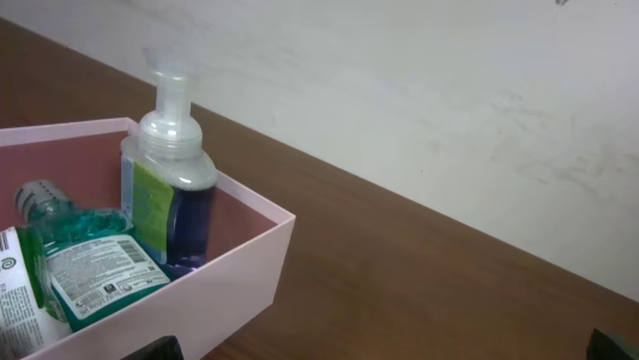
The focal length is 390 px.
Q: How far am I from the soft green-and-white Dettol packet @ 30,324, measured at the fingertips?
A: 8.3 inches
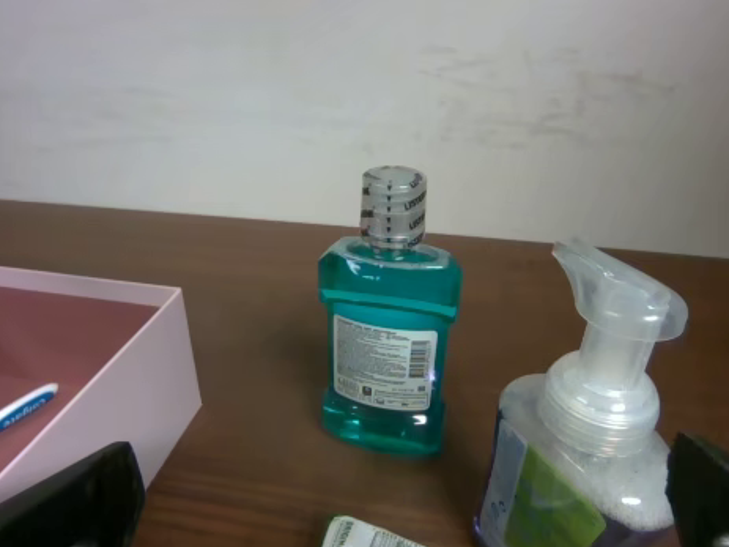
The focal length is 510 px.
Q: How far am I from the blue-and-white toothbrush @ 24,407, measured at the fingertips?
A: 13.2 inches
